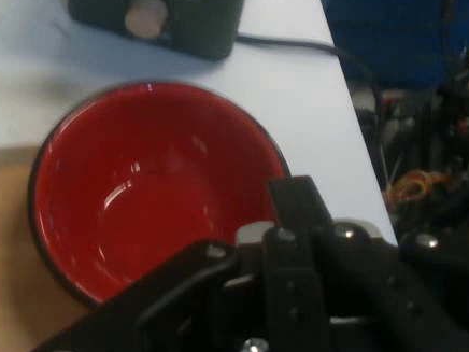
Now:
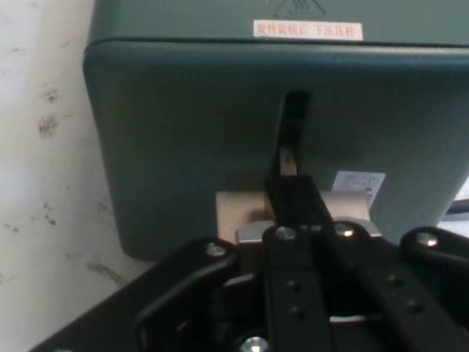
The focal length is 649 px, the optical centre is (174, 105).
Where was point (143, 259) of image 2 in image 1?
[81, 21]
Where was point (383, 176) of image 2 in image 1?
out of view
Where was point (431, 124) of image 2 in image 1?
out of view
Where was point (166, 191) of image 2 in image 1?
out of view
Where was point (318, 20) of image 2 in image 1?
out of view
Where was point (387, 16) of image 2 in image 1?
out of view
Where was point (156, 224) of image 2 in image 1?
out of view
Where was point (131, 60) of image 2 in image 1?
out of view
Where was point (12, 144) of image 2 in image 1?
out of view
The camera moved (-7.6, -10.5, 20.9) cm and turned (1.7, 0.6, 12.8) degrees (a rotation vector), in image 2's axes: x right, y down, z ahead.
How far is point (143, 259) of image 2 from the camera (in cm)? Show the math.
In image 1: (81, 21)
Lens distortion: small
Without the rotation = (81, 21) rotated by (-1.7, -0.6, -12.8) degrees = (60, 64)
Disparity in y = 64 - 259 = -195 px
Pixels from centre = 64 - 105 = -41 px
Depth = (focal length × move down - pixels from centre × move ahead) / disparity = (649 × (-10.5) - (-41) × 20.9) / (-195) = (-6814.5 - (-856.9)) / (-195) = -5957.6 / (-195) = 30.6 cm
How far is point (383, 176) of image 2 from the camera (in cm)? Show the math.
In image 1: out of view, so can't triangulate
Depth by eye ≈ 22.1 cm
